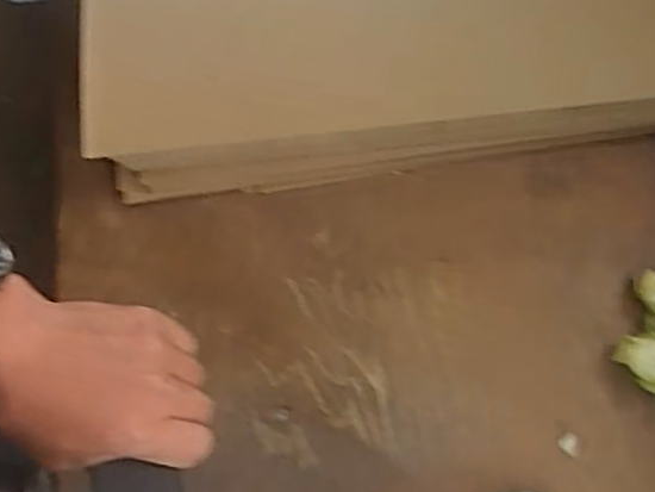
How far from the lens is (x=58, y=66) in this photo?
1445 millimetres

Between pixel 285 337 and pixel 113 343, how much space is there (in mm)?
190

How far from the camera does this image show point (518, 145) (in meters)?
0.58

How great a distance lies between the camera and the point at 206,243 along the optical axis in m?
0.57

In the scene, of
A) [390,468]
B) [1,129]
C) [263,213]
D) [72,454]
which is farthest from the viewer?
[1,129]

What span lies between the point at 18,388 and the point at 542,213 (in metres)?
0.42

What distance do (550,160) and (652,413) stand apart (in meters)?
0.23

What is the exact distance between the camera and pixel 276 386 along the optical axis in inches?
21.30

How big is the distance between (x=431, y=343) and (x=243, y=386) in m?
0.15

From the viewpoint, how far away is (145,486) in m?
0.39

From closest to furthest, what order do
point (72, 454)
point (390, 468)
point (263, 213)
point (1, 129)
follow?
1. point (72, 454)
2. point (390, 468)
3. point (263, 213)
4. point (1, 129)

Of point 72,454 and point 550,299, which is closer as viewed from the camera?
point 72,454

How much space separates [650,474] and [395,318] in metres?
0.23

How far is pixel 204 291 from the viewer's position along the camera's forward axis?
21.92 inches

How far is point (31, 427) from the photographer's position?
366 millimetres

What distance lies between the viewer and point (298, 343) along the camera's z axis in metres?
0.55

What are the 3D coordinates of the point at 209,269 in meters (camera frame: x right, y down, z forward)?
(-0.097, 0.018, 0.560)

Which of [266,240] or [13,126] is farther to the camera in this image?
[13,126]

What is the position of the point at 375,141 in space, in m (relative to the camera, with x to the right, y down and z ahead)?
(0.040, -0.087, 0.542)

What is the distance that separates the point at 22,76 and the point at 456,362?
127.8cm

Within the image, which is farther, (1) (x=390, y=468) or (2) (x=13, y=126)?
(2) (x=13, y=126)

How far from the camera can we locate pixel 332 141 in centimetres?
53.1

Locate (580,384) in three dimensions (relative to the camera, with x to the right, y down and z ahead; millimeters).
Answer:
(203, 109, 536)
